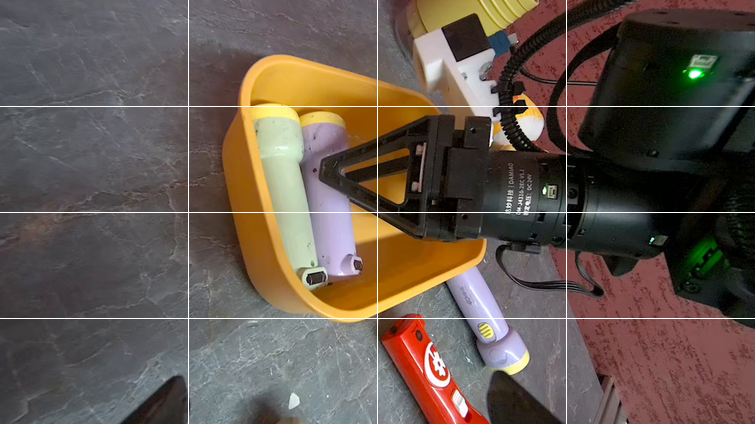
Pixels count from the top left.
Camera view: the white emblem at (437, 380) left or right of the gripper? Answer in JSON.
{"value": "right"}

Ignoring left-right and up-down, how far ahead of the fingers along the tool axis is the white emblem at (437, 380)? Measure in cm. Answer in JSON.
{"value_cm": 10.4}

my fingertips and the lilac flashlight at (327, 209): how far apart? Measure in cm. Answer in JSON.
{"value_cm": 14.1}

